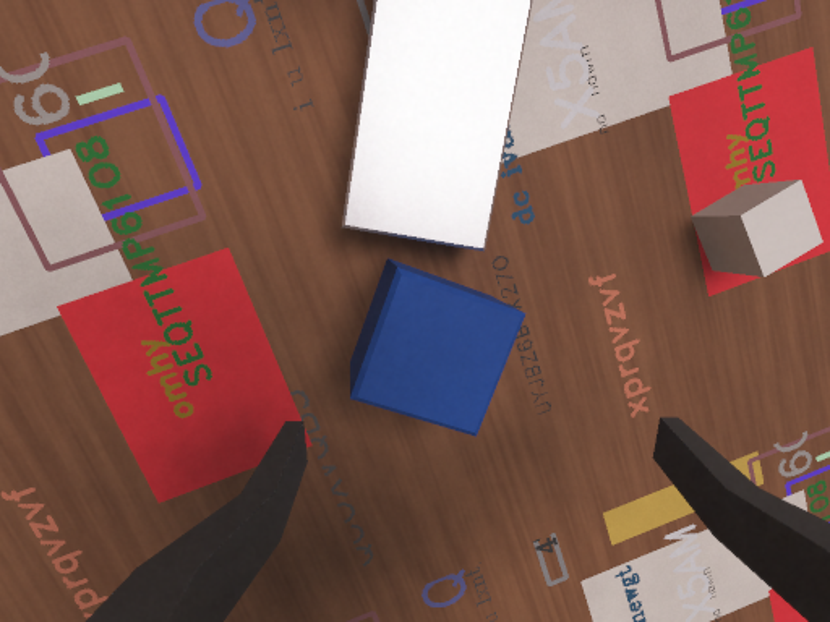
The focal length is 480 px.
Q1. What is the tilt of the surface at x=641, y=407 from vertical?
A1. 90°.

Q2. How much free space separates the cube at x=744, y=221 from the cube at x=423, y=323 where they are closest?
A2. 7 cm.

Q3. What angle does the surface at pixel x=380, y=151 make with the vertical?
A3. 90°.

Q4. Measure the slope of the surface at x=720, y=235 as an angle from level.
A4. 90°.

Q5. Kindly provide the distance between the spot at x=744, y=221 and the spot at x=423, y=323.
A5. 10 cm.

